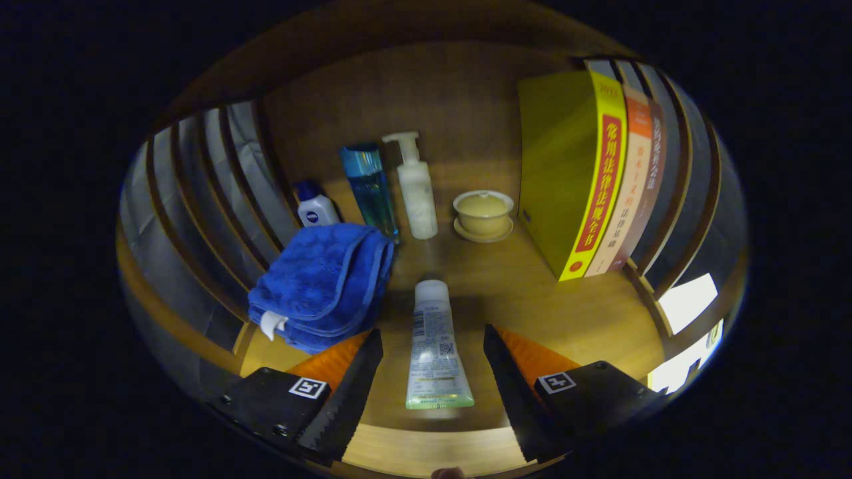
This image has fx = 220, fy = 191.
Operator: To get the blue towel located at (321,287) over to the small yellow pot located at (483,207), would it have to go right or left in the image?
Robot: right
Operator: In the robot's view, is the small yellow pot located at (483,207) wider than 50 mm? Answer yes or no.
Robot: Yes
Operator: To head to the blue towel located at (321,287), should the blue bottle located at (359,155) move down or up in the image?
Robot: down
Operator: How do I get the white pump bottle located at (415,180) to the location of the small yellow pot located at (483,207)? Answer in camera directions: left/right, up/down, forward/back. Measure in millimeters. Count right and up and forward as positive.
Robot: +90, -42, +0
